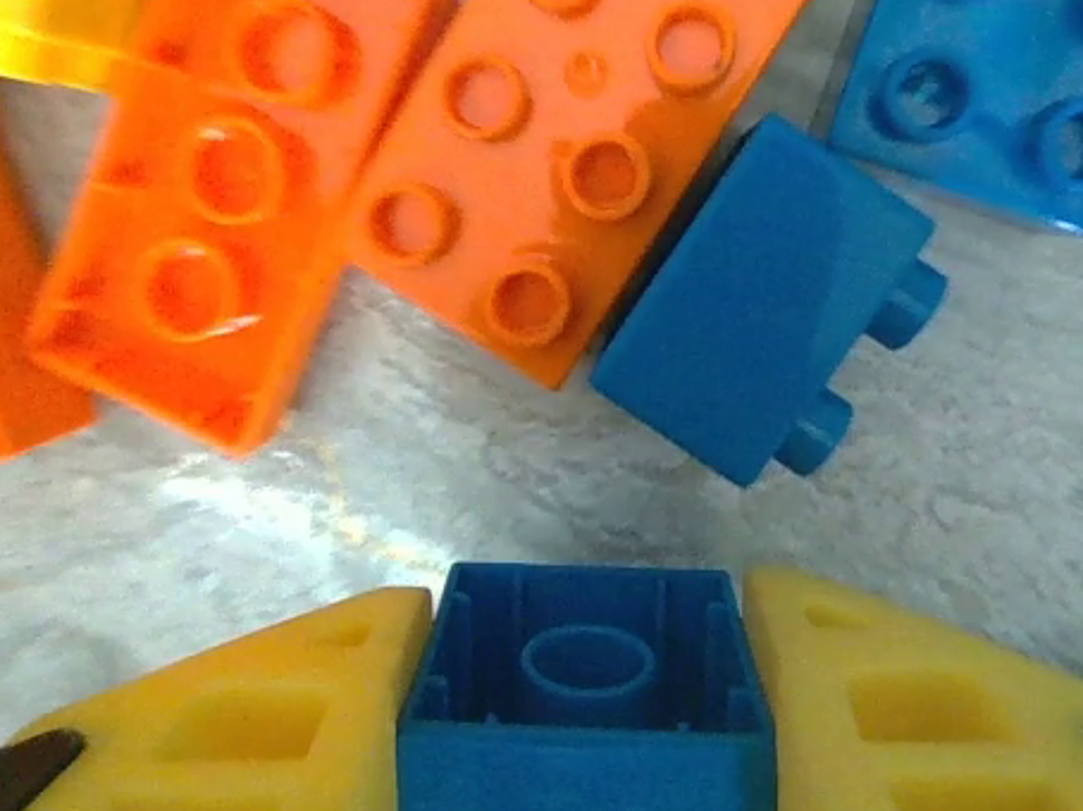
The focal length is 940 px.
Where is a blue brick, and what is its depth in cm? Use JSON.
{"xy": [793, 263], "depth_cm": 8.8}
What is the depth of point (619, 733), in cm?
6.3
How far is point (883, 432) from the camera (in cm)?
11.9
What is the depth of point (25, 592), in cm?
13.5
